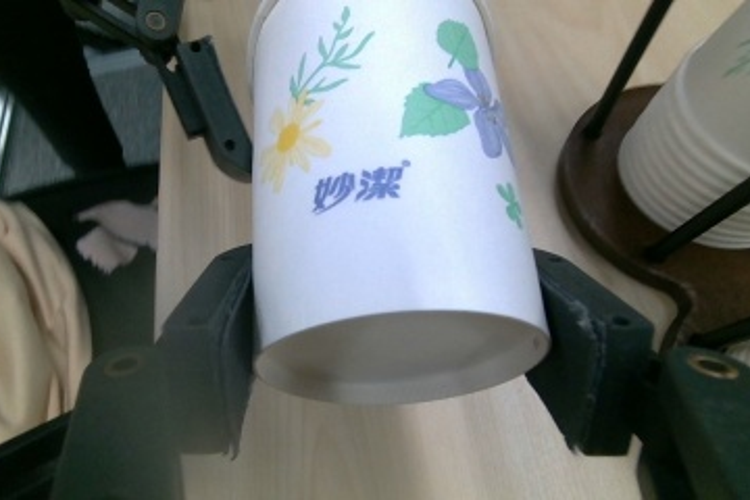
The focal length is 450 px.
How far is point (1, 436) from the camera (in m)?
0.21
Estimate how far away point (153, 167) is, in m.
0.42
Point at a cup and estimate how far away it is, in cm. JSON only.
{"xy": [403, 313], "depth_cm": 6.5}
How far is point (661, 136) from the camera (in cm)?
17.1
